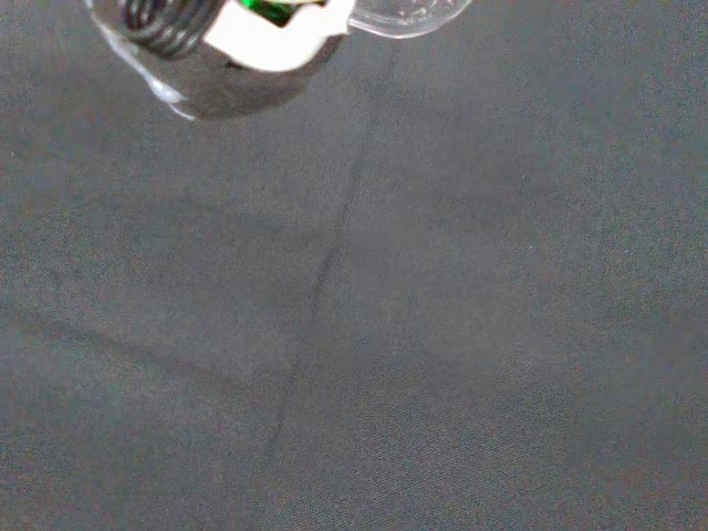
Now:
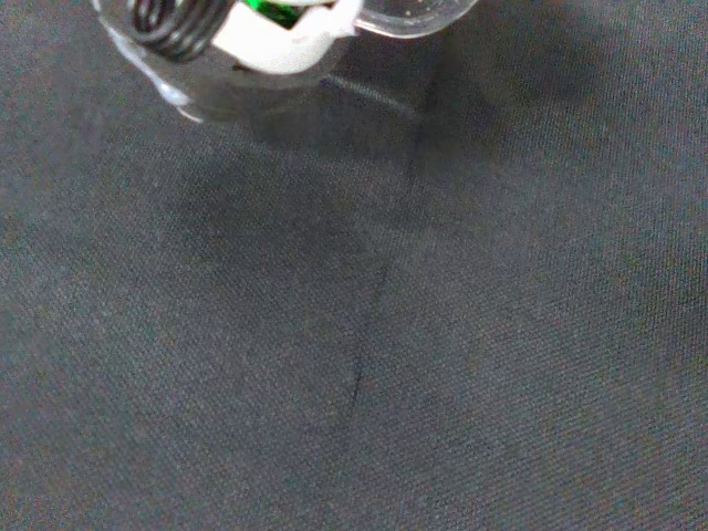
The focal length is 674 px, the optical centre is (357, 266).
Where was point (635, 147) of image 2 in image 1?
[433, 299]
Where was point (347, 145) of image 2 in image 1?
[279, 293]
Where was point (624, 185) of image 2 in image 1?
[424, 320]
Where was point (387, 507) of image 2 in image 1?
[288, 488]
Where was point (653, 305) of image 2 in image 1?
[430, 388]
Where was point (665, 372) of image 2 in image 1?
[432, 423]
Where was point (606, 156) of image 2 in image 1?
[417, 304]
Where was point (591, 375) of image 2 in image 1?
[395, 424]
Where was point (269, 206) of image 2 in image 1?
[235, 328]
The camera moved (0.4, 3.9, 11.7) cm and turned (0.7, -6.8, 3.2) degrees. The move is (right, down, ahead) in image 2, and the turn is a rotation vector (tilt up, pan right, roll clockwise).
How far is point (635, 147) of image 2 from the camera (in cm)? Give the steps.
Same point in image 1: (433, 299)
Lens distortion: small
With the camera's turn undone = (433, 299) rotated by (-0.7, 6.8, -3.2) degrees = (518, 301)
Disparity in y = 301 - 147 = 154 px
Pixels from centre = 301 - 266 = 35 px
Depth = (focal length * move down - pixels from centre * move ahead) / disparity = (674 * 3.9 - 35 * 11.7) / 154 = (2628.6 - 409.5) / 154 = 2219.1 / 154 = 14.4 cm
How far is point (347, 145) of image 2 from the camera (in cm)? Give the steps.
Same point in image 1: (279, 293)
Lens distortion: small
With the camera's turn undone = (279, 293) rotated by (-0.7, 6.8, -3.2) degrees = (361, 303)
Disparity in y = 303 - 145 = 158 px
Pixels from centre = 303 - 266 = 37 px
Depth = (focal length * move down - pixels from centre * move ahead) / disparity = (674 * 3.9 - 37 * 11.7) / 158 = (2628.6 - 432.9) / 158 = 2195.7 / 158 = 13.9 cm
